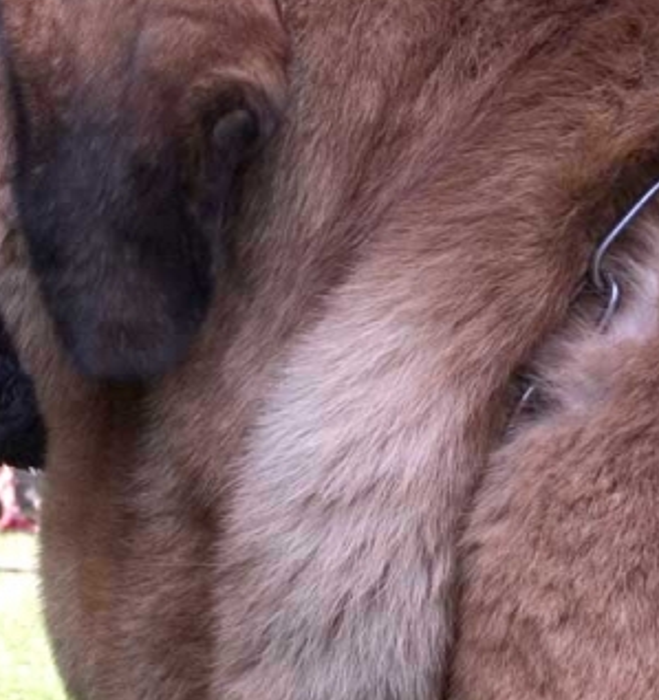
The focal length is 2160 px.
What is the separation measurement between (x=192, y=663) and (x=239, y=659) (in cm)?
12

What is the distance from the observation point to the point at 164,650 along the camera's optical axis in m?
2.14

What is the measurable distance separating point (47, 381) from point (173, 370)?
0.24 meters

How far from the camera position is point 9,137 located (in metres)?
2.18

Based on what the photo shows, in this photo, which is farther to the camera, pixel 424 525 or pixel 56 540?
pixel 56 540

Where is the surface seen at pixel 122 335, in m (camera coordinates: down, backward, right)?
(-0.01, -2.01, -0.19)

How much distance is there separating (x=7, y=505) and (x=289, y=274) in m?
14.3

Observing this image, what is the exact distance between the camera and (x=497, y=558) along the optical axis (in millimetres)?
1835

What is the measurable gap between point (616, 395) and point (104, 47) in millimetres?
591

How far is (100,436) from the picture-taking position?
2.21m

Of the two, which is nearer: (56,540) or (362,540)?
(362,540)

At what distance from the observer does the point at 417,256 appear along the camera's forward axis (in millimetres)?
1971

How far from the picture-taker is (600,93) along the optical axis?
77.8 inches

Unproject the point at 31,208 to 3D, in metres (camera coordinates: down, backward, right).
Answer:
(-0.14, -2.08, -0.29)

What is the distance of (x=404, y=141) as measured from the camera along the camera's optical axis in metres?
2.04

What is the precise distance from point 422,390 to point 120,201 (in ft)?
1.10

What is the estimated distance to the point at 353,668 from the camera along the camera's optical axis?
192 centimetres

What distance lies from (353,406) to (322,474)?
0.07 metres

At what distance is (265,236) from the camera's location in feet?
6.77

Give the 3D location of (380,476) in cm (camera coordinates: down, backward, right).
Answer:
(11, -190, 4)
